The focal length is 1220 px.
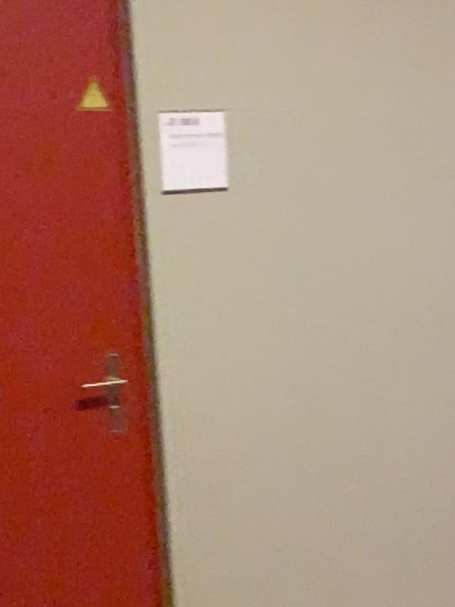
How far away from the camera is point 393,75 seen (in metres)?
3.75

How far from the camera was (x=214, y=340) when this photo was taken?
3.43 metres

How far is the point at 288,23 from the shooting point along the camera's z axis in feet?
11.6

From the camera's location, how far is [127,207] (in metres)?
3.28

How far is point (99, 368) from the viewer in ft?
10.7

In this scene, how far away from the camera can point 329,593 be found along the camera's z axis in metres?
3.67

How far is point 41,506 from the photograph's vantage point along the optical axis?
10.4 ft

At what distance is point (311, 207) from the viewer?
3596 mm
